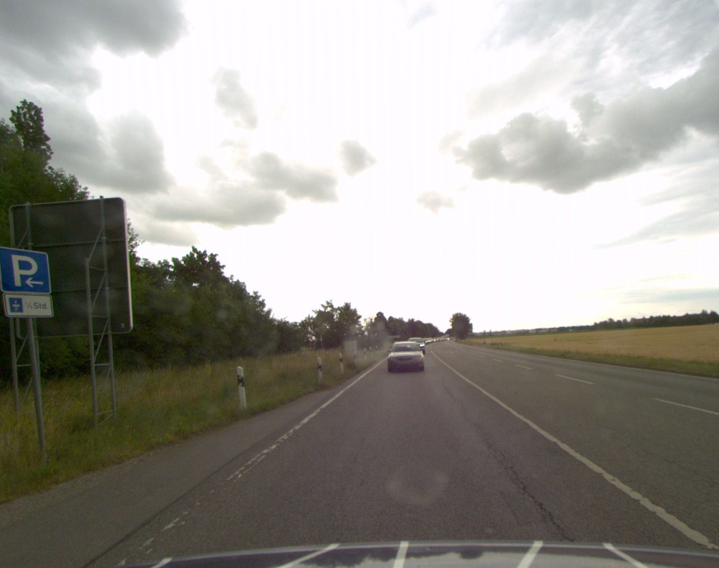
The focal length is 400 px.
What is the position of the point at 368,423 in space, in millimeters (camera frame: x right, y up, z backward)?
(197, -2792, -7640)

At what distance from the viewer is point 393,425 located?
24.0 feet

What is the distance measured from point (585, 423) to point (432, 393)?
512cm

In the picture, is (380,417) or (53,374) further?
(53,374)

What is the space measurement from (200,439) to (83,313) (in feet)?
11.7

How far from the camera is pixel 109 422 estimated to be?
8661 mm

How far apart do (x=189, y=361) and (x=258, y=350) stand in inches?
379

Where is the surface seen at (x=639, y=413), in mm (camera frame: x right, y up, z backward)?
(5616, -2543, -7049)

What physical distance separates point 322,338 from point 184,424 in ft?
192

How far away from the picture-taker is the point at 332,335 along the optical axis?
239 ft

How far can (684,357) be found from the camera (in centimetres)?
1824

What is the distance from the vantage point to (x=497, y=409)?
27.2ft

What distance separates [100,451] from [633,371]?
1713cm

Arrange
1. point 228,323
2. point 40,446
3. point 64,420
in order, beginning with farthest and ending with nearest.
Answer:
point 228,323, point 64,420, point 40,446

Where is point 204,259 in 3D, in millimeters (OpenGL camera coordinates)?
(-16996, 2430, -47605)

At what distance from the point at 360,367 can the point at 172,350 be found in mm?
10605

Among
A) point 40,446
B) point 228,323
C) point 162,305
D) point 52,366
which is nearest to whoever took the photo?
point 40,446

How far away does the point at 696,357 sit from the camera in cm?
1762

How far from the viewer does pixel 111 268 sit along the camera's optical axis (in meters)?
9.26

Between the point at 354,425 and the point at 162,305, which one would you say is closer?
the point at 354,425

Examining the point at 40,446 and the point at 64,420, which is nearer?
the point at 40,446

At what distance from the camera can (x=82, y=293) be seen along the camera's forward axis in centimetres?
864

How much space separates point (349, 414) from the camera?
879cm
